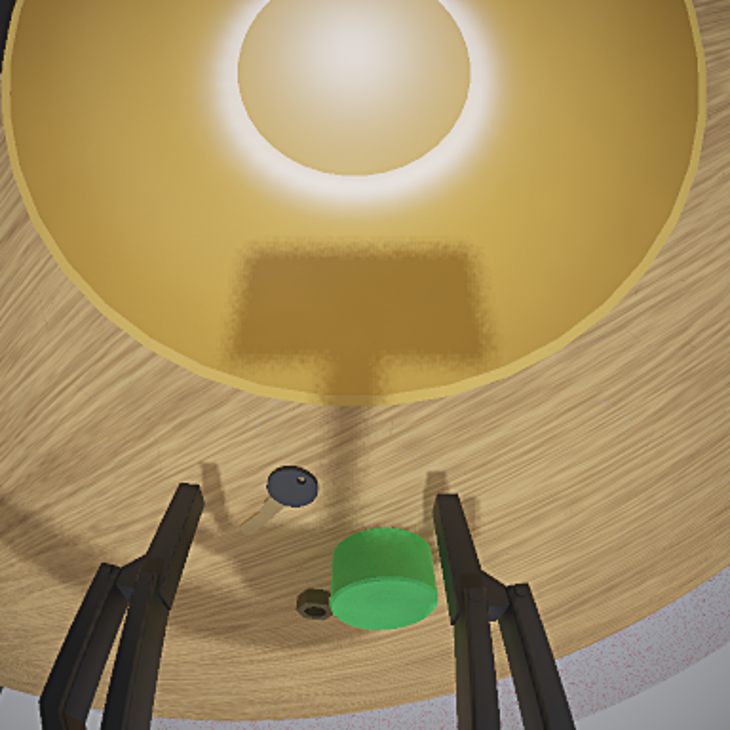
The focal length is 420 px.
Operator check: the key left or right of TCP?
Left!

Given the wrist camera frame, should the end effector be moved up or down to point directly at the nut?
The answer is down.

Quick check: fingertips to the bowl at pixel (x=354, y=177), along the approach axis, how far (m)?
0.024m along the approach axis.

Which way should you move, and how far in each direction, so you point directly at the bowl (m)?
Move 0.014m to the right and 0.108m up to align with the bowl.

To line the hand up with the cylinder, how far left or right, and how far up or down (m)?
Approximately 0.026m to the right and 0.039m down.

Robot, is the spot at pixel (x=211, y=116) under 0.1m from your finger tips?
No

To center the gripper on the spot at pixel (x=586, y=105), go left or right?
For the spot at pixel (x=586, y=105), it's right.

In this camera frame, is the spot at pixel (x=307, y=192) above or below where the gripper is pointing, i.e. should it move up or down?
Go up.

